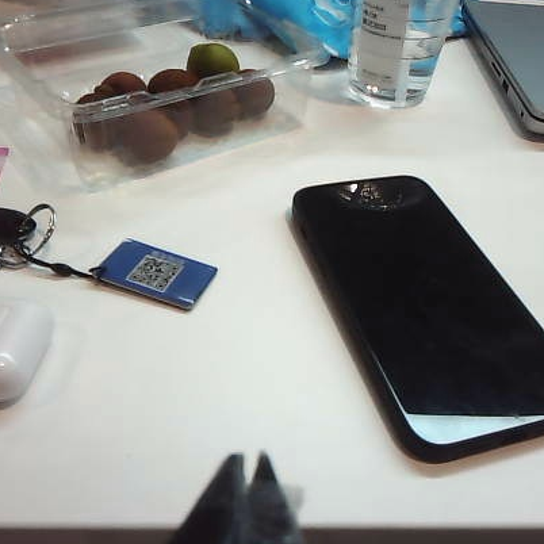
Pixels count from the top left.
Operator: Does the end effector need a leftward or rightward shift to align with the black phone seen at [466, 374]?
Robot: right
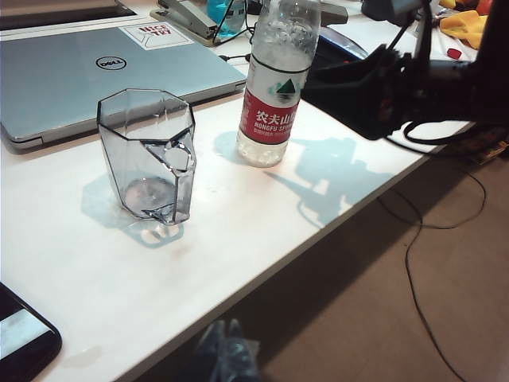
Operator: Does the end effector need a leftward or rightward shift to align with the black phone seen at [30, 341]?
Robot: left
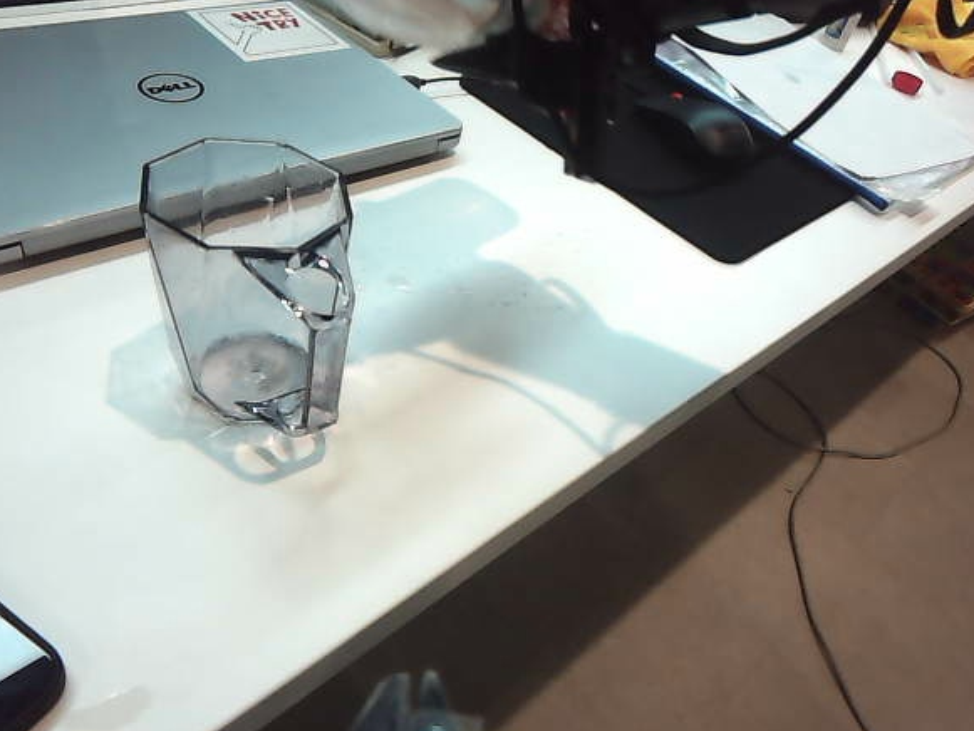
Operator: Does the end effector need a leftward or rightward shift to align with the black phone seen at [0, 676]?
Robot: left
